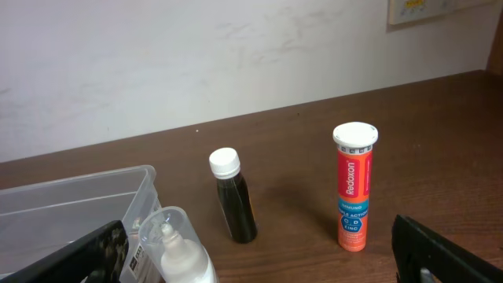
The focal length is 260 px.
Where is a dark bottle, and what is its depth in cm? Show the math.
Position in the image: (224, 159)
Opposite edges: (219, 199), (247, 192)
Size in pixels = √((247 - 219)² + (199 - 192)²) = 29 px
Actual size ≈ 3.1 cm
Distance from the camera = focal length · actual size / size in pixels = 260 · 3.1 / 29 = 27.8 cm
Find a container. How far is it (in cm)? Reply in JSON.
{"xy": [355, 134], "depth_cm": 20.3}
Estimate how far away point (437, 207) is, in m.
0.289
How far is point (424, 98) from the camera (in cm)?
52.7
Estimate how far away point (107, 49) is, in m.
0.575
